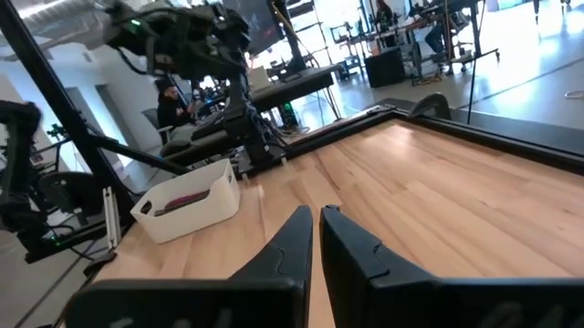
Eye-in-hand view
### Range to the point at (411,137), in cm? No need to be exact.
The depth is 62 cm.

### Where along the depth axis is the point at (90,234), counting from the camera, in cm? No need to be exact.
It's roughly 74 cm from the lens.

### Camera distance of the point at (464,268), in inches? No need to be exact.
Estimated at 11 in.

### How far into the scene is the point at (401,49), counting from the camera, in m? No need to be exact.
The camera is 4.89 m from the point at (401,49).

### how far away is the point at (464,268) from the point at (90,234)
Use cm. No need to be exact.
About 82 cm apart.

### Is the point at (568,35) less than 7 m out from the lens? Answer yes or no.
yes

